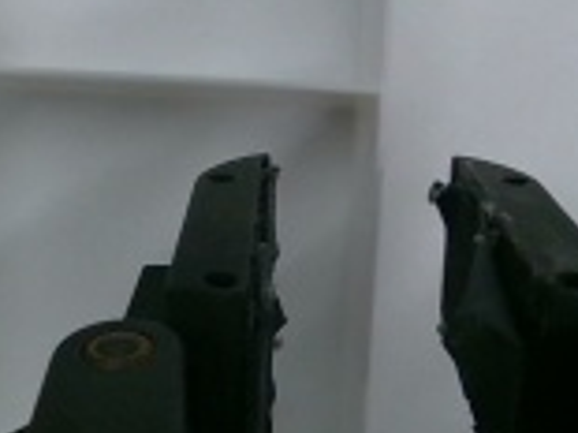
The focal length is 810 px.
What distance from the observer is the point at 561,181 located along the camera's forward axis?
0.144 meters

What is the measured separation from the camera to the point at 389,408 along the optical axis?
146 millimetres

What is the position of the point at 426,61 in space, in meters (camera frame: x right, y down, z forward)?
(0.024, -0.027, 0.142)

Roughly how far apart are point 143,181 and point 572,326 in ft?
0.283

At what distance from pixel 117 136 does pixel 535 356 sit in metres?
0.088

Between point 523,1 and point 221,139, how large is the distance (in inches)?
2.31

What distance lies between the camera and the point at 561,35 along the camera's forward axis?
14.2 centimetres

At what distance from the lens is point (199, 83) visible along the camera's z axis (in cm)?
13.5

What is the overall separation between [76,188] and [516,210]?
81 mm

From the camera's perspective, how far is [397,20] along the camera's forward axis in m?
0.141

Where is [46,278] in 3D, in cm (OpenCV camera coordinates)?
(-4.2, 1.1, 14.2)

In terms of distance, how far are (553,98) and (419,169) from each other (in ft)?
0.089

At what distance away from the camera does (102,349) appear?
72 millimetres

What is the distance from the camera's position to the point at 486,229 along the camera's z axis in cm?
9.0

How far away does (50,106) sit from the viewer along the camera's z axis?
5.52 inches

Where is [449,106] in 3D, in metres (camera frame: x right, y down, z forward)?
(0.028, -0.020, 0.143)

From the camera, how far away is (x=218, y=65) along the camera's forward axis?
0.141 metres
